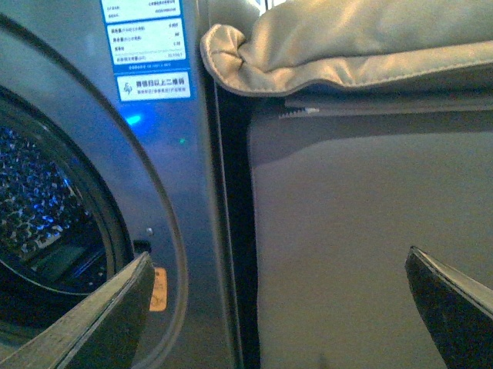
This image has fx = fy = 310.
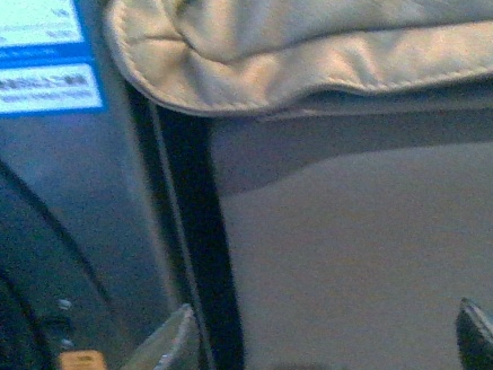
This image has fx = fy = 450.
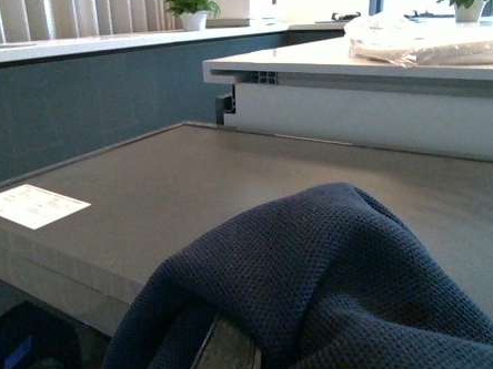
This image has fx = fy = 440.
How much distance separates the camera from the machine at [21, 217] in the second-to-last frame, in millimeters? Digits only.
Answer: 258
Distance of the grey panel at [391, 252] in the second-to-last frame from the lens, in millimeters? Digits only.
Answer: 272
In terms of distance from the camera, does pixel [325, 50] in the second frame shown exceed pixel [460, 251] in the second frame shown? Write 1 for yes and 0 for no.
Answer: 0
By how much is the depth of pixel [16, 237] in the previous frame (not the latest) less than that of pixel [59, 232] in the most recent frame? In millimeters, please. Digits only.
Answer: 153
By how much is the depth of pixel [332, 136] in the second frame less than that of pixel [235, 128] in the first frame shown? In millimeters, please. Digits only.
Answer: 50
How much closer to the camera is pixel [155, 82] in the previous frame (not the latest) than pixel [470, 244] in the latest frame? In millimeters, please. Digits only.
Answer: 216
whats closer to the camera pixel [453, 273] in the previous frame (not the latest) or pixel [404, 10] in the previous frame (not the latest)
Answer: pixel [404, 10] in the previous frame (not the latest)
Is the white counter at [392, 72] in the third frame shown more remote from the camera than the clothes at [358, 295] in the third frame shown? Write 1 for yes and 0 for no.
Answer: 1
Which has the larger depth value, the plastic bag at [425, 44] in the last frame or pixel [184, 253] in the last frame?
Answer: plastic bag at [425, 44] in the last frame
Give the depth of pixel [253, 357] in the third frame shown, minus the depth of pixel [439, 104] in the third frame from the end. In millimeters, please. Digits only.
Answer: -169
